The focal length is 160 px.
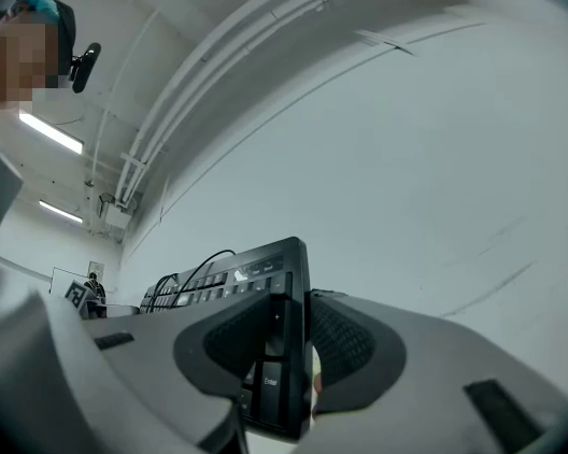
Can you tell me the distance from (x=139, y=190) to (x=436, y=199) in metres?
4.34

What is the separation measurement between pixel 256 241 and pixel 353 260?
39.4 cm

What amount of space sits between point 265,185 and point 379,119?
1.847ft

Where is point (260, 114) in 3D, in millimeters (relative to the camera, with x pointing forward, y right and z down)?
(996, -172, -802)

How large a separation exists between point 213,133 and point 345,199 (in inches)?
63.65

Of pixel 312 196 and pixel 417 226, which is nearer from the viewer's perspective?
pixel 417 226

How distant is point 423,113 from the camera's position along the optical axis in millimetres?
381

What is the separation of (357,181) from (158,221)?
211.7 centimetres

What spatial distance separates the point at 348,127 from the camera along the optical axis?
55.6cm

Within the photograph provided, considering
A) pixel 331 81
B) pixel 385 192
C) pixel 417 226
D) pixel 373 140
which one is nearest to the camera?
pixel 417 226

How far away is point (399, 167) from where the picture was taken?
414 mm

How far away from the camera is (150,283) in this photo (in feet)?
4.67

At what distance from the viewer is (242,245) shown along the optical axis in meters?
0.72

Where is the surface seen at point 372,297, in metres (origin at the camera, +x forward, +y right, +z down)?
(0.388, 0.233, 0.192)

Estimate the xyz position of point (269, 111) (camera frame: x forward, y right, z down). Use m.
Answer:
(0.928, -0.103, -0.774)

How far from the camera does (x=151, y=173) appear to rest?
2523mm

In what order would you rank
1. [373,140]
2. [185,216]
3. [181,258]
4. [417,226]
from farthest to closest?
1. [185,216]
2. [181,258]
3. [373,140]
4. [417,226]

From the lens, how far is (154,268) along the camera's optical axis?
1421 mm

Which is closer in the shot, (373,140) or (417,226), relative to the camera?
(417,226)

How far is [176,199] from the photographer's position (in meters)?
1.47

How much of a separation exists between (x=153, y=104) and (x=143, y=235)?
1.82 m

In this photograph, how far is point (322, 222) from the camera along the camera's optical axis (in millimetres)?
531

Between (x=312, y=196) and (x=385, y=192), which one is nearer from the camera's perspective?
(x=385, y=192)
